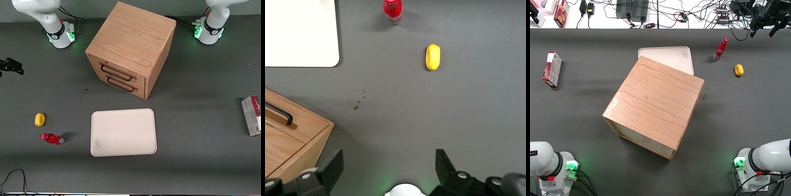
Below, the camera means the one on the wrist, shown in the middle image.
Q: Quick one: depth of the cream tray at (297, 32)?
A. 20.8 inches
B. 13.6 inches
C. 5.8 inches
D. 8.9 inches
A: A. 20.8 inches
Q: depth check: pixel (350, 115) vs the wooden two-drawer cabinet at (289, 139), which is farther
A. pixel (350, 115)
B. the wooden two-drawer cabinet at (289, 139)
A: A. pixel (350, 115)
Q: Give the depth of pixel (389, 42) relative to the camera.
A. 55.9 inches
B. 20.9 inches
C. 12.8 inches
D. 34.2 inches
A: B. 20.9 inches
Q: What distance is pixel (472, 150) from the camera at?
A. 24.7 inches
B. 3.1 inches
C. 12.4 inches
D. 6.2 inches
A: A. 24.7 inches
